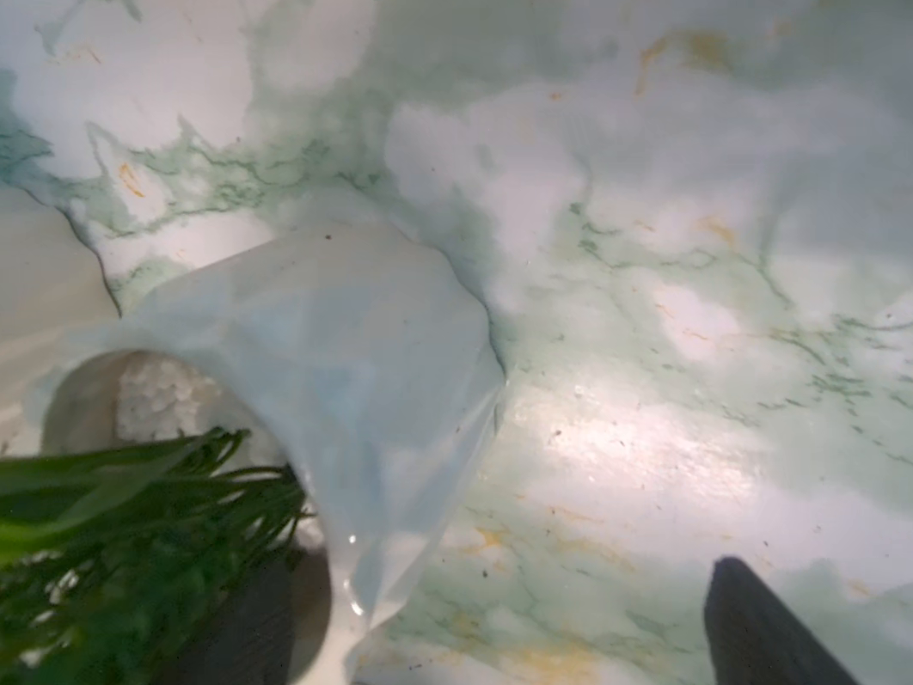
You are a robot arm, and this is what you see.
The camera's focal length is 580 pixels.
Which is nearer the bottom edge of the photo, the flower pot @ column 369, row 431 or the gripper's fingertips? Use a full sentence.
The gripper's fingertips are nearer the bottom of the photo than the flower pot @ column 369, row 431.
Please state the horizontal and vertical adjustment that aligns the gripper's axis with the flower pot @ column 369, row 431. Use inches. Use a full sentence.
To line the gripper up with the flower pot @ column 369, row 431, it should move 0.9 in left and 0.3 in up.
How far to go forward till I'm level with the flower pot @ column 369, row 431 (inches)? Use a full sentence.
The fingertips would come level with the flower pot @ column 369, row 431 after a forward move of 1.1 in.
